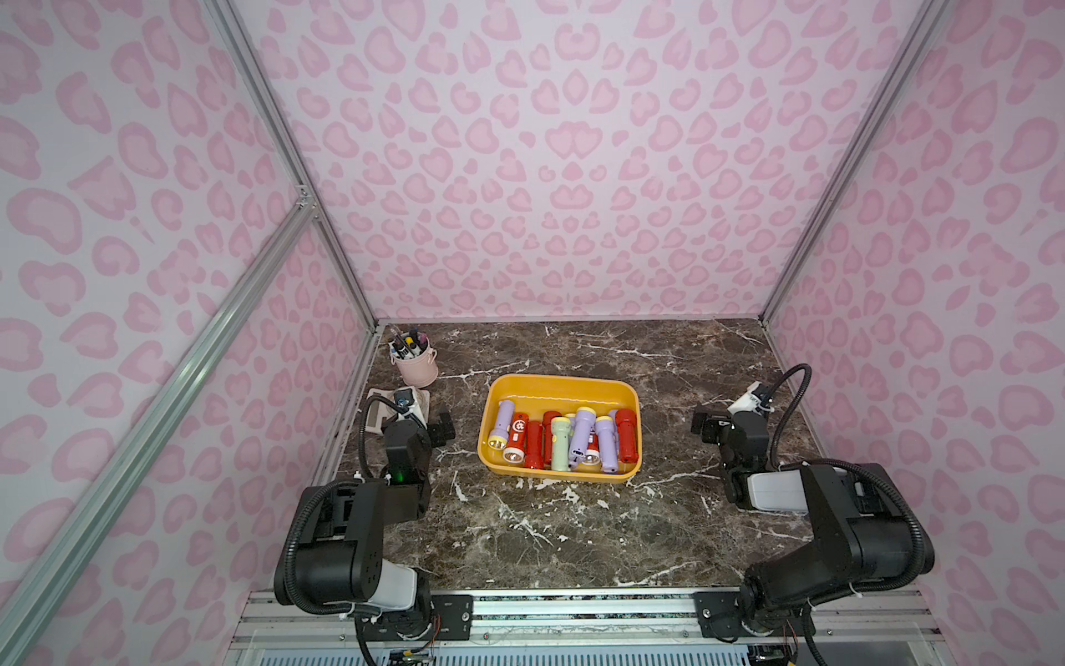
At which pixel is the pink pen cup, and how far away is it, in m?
(419, 371), 1.055 m
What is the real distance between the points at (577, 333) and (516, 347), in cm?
18.1
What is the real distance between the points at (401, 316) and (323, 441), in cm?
42.2
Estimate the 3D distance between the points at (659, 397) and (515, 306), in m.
0.490
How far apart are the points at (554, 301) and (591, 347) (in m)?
0.179
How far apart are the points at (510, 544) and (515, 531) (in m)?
0.027
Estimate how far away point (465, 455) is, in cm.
95.8
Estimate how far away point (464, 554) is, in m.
0.827
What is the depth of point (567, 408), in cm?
101.4
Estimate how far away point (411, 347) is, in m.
0.990
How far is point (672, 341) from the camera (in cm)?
118.0
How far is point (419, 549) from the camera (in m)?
0.831
